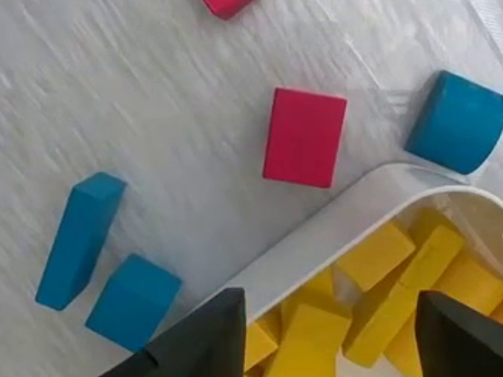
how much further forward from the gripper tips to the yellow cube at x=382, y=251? 9.0 centimetres
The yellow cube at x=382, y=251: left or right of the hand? Right
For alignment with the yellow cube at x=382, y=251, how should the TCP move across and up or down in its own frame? 2.8 centimetres right / 2.5 centimetres down
